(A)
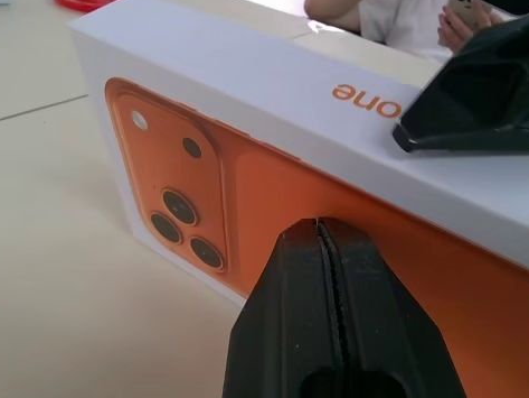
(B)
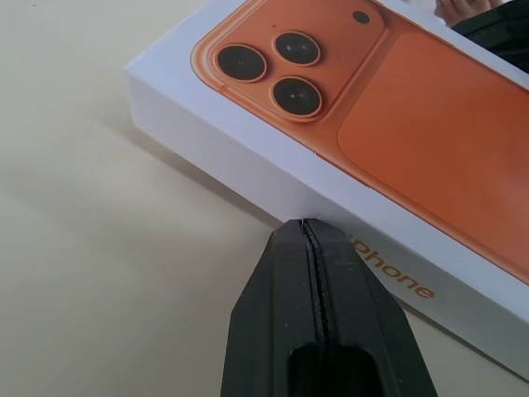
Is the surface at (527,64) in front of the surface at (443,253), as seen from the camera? No.
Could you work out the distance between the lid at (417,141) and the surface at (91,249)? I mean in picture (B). About 9.4 centimeters.
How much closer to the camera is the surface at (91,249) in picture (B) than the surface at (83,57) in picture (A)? 3.1 centimeters.
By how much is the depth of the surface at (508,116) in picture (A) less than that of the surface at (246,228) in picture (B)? 3.5 centimeters.
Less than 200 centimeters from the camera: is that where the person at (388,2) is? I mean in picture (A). Yes.
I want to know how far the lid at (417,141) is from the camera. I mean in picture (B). About 10.3 centimeters.
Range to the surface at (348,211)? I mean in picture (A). About 9.8 centimeters.
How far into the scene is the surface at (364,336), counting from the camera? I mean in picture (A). About 6.0 centimeters.
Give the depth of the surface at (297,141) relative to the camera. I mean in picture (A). About 9.7 centimeters.
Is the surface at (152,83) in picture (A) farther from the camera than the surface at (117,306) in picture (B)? Yes.
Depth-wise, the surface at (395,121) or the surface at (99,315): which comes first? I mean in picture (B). The surface at (99,315).
